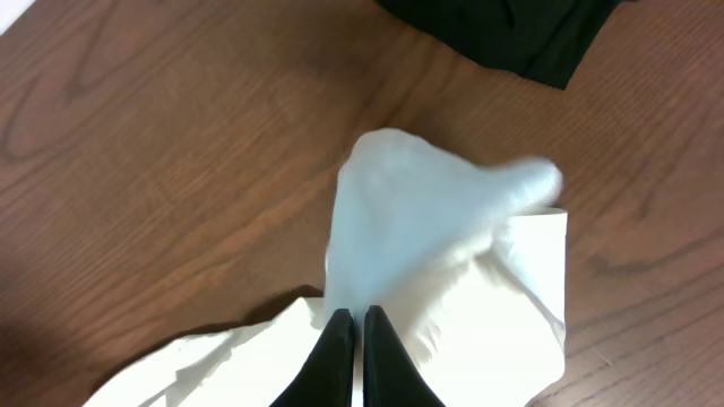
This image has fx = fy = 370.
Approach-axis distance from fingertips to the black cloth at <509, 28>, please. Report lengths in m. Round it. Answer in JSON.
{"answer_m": 0.23}
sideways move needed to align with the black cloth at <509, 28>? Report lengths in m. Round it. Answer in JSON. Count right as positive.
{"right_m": 0.11}
